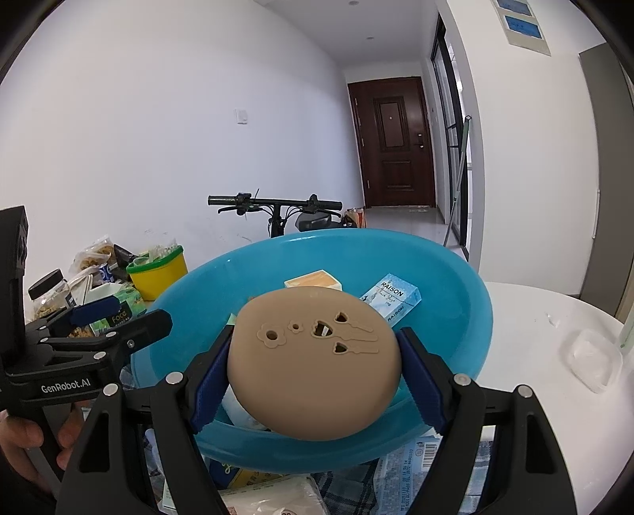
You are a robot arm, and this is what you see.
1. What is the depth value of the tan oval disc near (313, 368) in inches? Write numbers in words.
four inches
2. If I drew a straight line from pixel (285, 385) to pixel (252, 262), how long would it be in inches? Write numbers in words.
eleven inches
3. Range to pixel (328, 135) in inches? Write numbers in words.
ninety-three inches
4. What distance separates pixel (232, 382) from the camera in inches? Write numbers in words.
three inches
